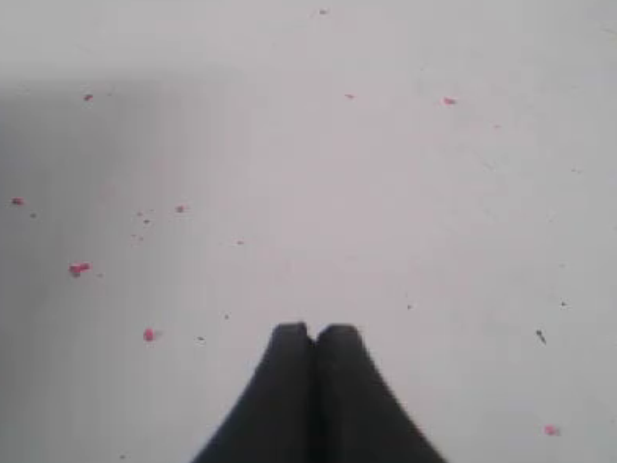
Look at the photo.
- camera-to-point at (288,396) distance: 3.7 inches
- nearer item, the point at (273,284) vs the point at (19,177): the point at (273,284)
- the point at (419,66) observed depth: 20.2 inches
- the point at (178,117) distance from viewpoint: 19.2 inches
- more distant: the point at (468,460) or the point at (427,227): the point at (427,227)
